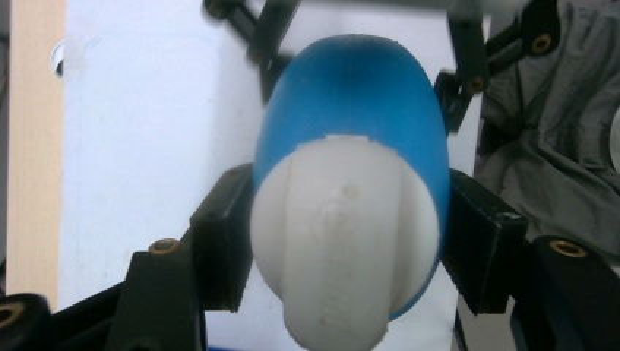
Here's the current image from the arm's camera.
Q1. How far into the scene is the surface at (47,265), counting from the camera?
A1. Looks like 42.9 centimetres.

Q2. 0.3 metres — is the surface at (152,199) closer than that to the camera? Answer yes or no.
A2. no

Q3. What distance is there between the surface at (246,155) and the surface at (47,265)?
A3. Around 32.2 centimetres, point to point.

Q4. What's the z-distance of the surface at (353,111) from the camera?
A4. It's roughly 7.4 centimetres from the lens.

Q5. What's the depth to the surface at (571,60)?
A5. Its depth is about 43.1 centimetres.

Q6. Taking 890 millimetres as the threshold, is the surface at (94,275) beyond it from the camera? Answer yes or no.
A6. no

